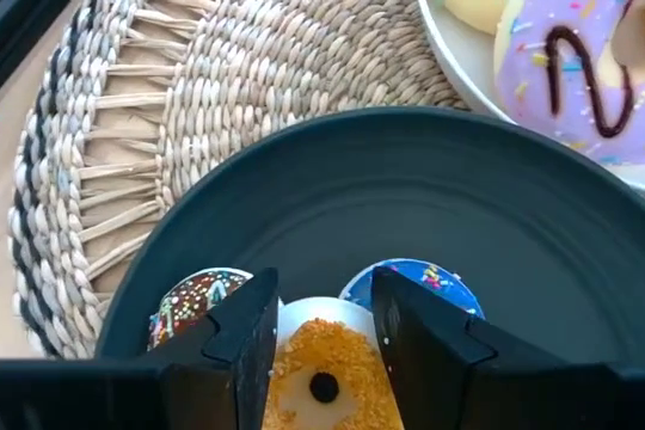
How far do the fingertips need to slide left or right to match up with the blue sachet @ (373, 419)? not in this picture
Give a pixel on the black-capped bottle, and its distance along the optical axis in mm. black-capped bottle not visible
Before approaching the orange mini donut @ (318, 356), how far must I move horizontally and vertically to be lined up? left by 4 mm, down by 11 mm
